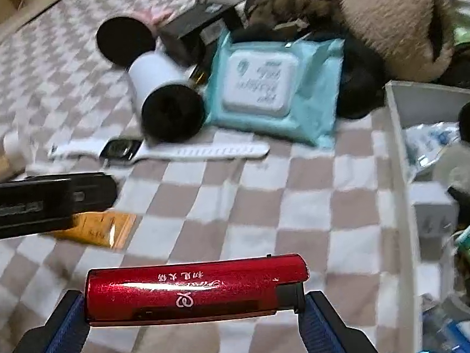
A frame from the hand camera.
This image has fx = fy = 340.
check: width of the shiny red metallic lighter at [193, 288] < 1 cm?
No.
From this vantage point, how far off is the shiny red metallic lighter at [193, 288]?
About 11.1 cm from the camera.
